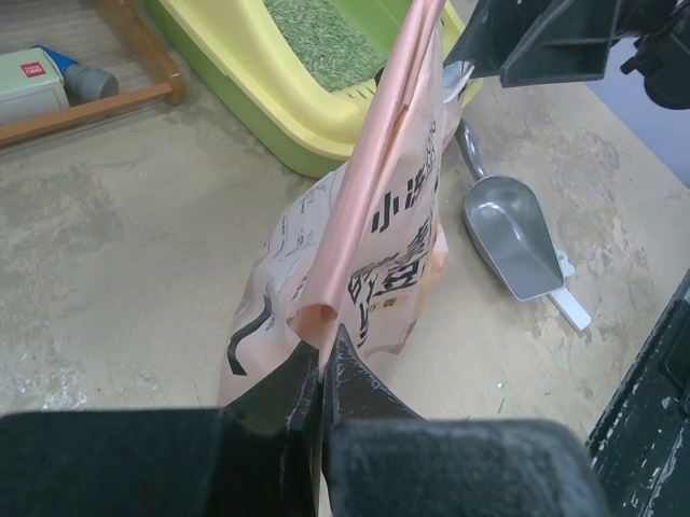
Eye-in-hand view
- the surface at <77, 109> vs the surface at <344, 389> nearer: The surface at <344, 389>.
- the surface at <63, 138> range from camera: 14.2 inches.
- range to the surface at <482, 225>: 18.6 inches.
